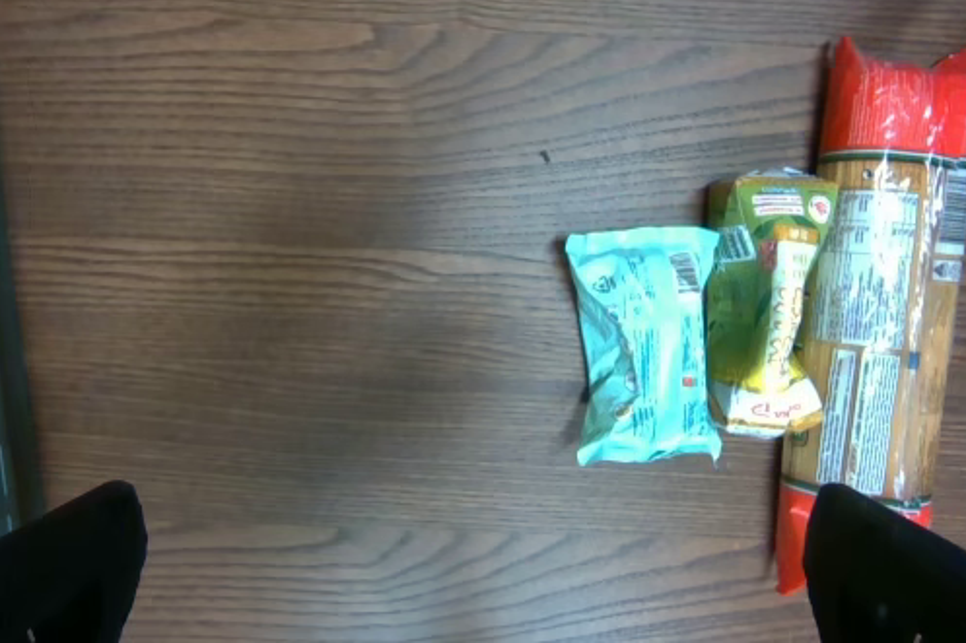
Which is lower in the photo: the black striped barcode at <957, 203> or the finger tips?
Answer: the finger tips
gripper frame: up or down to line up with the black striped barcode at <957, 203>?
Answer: down
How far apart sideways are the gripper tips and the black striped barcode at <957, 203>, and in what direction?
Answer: right by 25.6 cm
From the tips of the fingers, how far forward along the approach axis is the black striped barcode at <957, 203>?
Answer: about 24.3 cm
